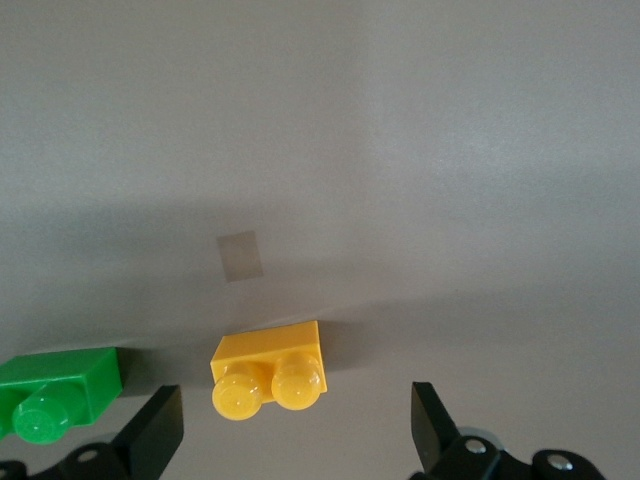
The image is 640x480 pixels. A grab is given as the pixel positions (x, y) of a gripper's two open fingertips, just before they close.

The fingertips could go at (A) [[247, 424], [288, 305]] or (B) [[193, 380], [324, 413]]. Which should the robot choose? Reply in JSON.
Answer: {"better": "A", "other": "slips"}

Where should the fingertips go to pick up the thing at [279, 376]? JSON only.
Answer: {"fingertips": [[263, 328], [278, 407]]}

